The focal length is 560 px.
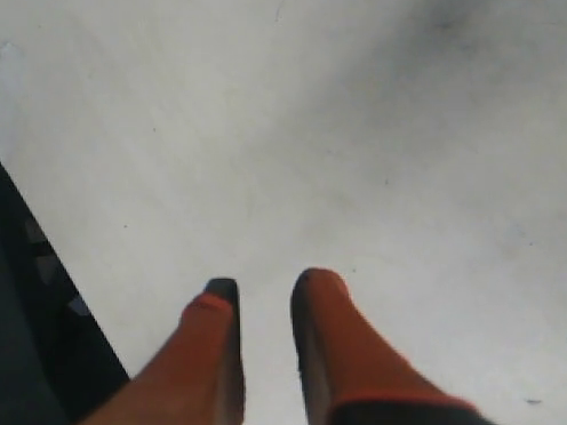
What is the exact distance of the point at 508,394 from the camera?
220 millimetres

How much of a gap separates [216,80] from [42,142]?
118 mm

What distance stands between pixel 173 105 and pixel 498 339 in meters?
0.17

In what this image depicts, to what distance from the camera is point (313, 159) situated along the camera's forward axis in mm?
241

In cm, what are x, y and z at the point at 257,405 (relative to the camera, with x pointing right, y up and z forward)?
(-1.2, -8.8, 26.7)

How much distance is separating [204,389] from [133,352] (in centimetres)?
23.4

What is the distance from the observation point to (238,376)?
0.11 metres

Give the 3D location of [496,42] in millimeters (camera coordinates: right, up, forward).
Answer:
(77, 62, 205)

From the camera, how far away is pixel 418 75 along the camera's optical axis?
21.8cm

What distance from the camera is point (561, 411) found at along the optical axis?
8.37 inches

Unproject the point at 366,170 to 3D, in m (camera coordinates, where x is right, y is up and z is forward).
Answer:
(0.034, 0.017, 0.231)

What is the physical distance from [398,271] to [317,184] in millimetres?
48

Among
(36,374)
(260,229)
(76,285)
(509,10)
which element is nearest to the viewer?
(509,10)

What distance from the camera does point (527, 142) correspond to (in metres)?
0.20

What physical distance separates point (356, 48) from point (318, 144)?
42mm

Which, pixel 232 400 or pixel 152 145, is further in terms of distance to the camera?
pixel 152 145

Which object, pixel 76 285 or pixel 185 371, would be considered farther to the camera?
pixel 76 285

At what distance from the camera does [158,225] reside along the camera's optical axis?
0.28 m

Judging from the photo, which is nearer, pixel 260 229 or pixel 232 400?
pixel 232 400

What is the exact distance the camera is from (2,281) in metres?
0.37

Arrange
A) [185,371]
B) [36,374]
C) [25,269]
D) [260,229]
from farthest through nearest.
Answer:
[36,374], [25,269], [260,229], [185,371]

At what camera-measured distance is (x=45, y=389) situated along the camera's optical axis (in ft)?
1.44
